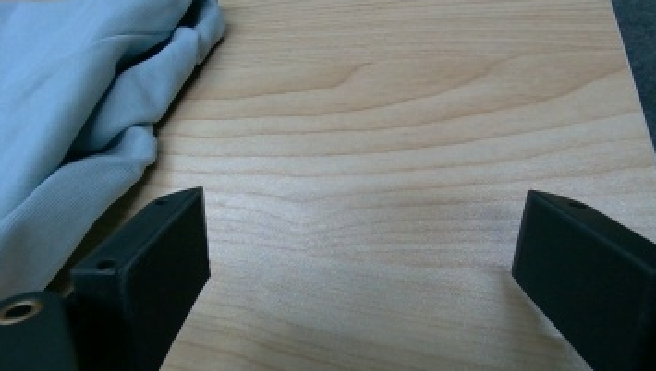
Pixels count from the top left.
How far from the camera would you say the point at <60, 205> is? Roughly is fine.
13 cm.
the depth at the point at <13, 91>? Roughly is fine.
18 cm.
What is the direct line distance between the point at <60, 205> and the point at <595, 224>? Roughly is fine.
15 cm.
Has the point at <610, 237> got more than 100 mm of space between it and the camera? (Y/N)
N.
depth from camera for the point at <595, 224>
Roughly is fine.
7 cm.
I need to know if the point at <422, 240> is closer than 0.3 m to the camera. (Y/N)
Y.
